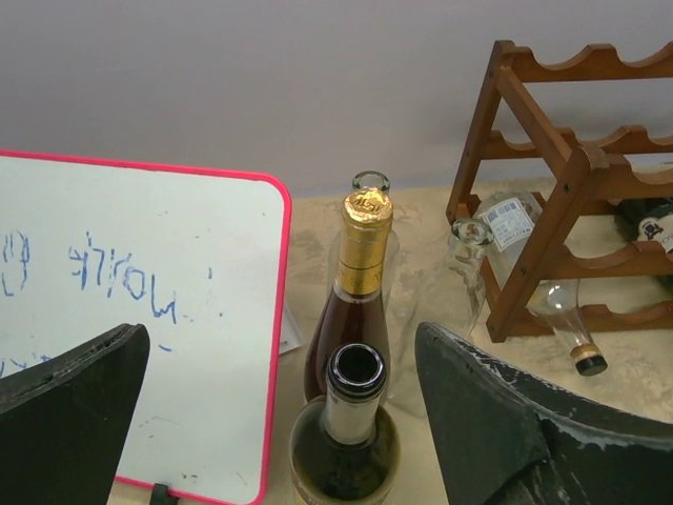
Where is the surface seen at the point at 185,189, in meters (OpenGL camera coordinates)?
(-0.125, 0.052, -0.366)

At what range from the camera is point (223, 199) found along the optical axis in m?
0.362

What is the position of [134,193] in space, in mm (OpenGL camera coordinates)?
(-173, 51, -372)

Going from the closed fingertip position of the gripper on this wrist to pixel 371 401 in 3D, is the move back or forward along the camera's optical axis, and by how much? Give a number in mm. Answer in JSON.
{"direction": "forward", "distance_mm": 76}

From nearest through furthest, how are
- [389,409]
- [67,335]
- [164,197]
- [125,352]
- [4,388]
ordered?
[4,388], [125,352], [164,197], [67,335], [389,409]

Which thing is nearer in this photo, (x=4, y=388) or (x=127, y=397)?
(x=4, y=388)

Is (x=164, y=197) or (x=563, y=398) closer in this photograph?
(x=563, y=398)

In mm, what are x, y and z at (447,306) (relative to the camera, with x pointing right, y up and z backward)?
(88, -44, -371)

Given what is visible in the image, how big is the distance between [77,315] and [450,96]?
0.550m

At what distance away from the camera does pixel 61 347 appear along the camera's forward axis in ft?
1.314

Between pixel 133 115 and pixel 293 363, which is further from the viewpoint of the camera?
pixel 133 115

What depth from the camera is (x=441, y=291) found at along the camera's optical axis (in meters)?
0.366

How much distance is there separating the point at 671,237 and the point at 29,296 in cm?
73.8

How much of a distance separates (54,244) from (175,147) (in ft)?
0.936

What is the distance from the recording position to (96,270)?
38.6 centimetres

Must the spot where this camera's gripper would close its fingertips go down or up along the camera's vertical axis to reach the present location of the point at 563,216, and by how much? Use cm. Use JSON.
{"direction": "up", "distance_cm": 5.8}

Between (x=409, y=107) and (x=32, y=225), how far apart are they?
49.8cm

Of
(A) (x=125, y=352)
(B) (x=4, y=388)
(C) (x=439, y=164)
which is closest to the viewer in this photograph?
(B) (x=4, y=388)

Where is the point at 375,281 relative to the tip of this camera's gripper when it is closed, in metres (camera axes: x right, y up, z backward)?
(0.042, 0.009, -0.134)

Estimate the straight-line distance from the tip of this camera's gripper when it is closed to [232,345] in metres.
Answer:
0.247

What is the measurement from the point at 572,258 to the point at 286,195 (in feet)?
1.007

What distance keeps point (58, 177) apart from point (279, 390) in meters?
0.316

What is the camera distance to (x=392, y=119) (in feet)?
2.175

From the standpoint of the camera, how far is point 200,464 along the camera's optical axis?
1.302 feet

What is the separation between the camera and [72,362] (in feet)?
0.327

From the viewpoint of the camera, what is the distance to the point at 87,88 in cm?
55.1

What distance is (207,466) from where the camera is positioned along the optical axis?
396 mm
